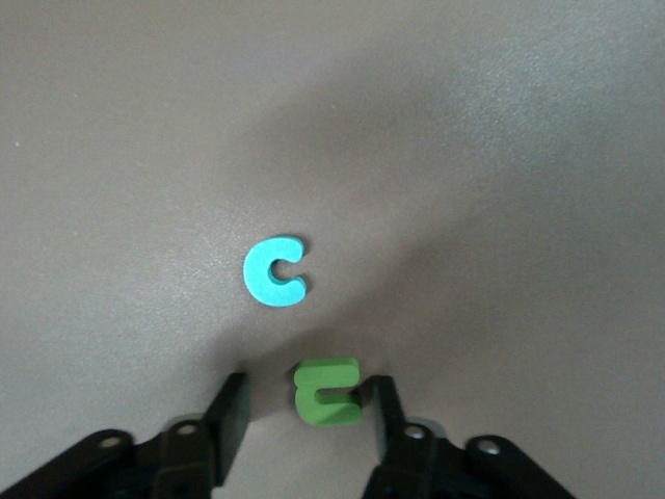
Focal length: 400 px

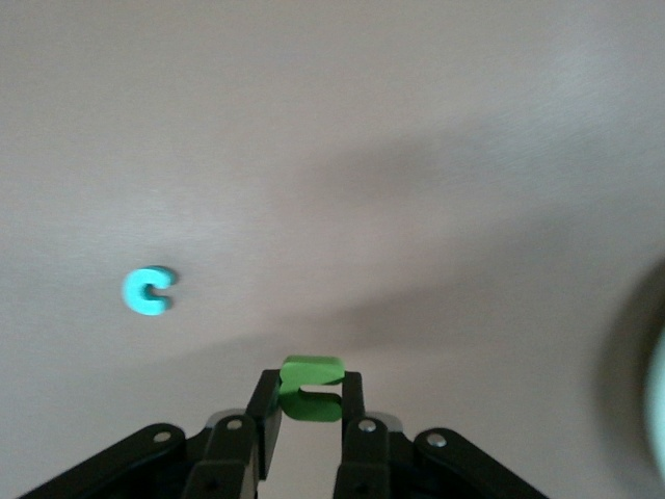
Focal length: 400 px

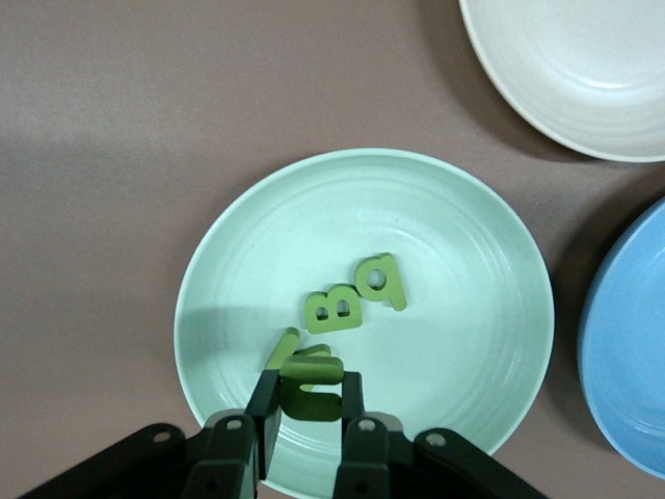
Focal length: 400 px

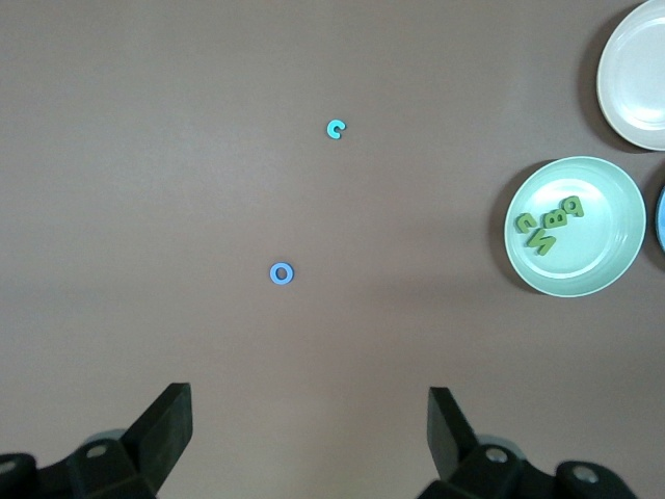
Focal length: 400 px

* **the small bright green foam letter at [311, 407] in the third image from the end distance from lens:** 148 millimetres
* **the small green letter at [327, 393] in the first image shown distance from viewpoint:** 154 millimetres
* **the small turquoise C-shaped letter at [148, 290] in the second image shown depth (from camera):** 210 millimetres
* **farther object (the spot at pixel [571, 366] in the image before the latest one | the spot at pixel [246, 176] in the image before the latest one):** the spot at pixel [571, 366] in the image before the latest one
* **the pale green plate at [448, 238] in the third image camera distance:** 218 millimetres
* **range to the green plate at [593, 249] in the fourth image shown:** 582 millimetres
